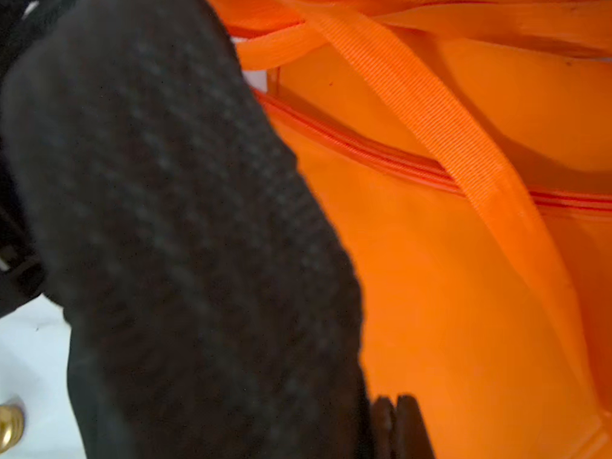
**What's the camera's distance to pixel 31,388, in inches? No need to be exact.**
14 in

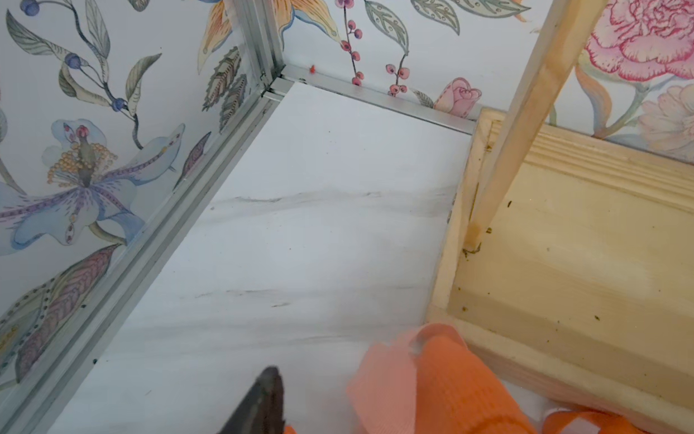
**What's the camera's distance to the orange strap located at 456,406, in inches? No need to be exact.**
3 in

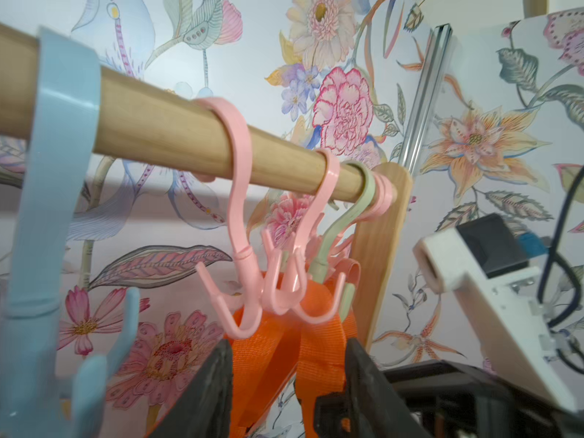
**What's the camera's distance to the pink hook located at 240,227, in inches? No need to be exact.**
5 in

